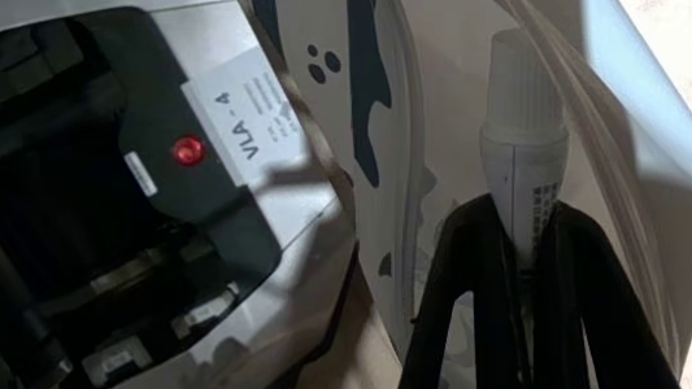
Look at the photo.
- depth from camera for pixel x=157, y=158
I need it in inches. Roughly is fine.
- Roughly 32in from the viewpoint.
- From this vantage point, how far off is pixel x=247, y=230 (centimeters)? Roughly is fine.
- Roughly 82cm.
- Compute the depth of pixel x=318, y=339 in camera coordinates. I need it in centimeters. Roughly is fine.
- About 84cm.
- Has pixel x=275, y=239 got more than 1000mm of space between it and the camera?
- No.
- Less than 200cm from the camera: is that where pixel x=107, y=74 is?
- Yes.
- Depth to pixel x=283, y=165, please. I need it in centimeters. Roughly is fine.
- I'd say 80cm.
